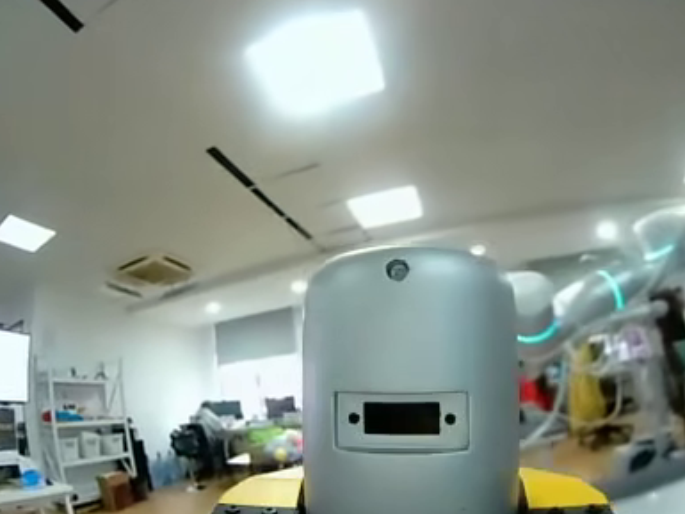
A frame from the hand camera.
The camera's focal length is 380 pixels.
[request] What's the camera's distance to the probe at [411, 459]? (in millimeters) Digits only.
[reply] 63
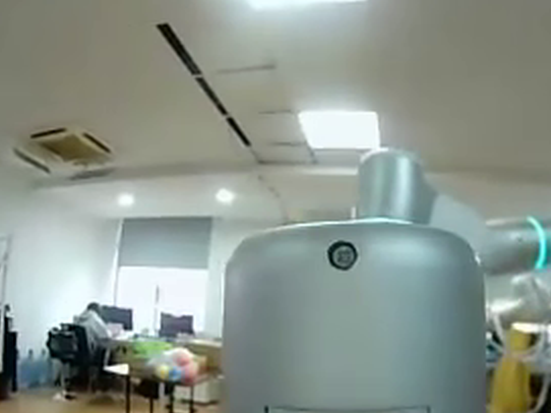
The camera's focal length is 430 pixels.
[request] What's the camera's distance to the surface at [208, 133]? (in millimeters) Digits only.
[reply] 3751
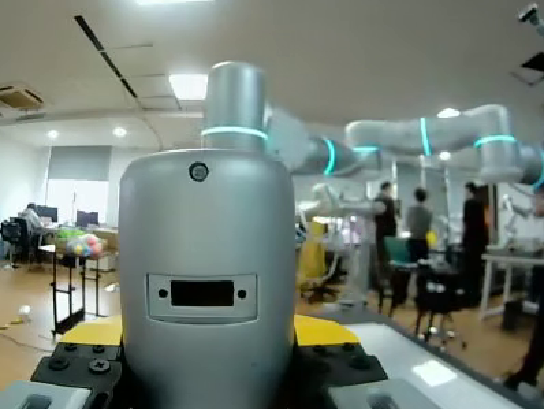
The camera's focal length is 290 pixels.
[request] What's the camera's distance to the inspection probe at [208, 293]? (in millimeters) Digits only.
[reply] 66
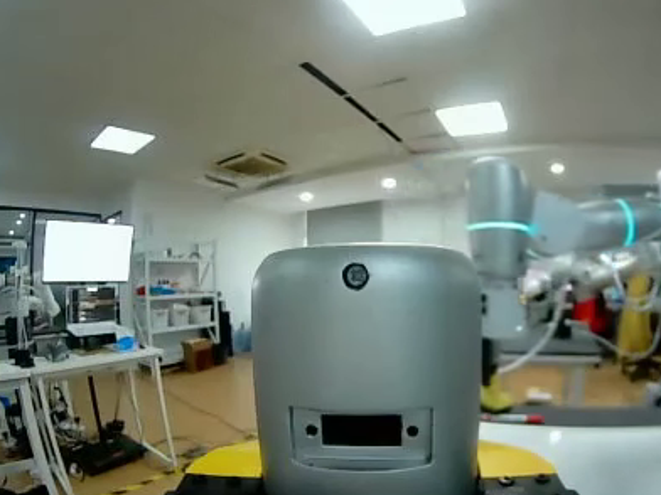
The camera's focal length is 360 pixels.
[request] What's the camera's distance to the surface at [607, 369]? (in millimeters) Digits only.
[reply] 2975
